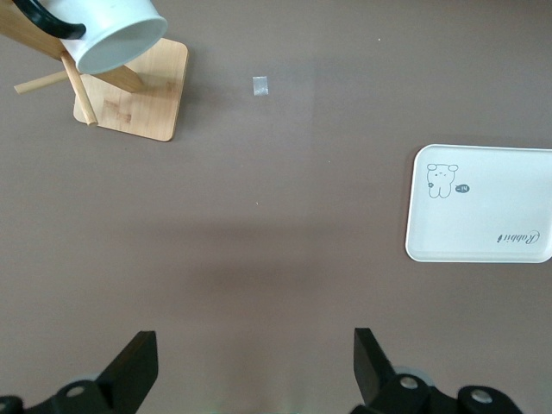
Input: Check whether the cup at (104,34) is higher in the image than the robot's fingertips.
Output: Yes.
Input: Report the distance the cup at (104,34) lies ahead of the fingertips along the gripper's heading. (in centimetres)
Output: Roughly 12.7 cm.
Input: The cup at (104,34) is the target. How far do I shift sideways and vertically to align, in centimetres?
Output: Left by 13.4 cm / up by 19.8 cm.
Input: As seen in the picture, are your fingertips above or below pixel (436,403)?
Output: Above.
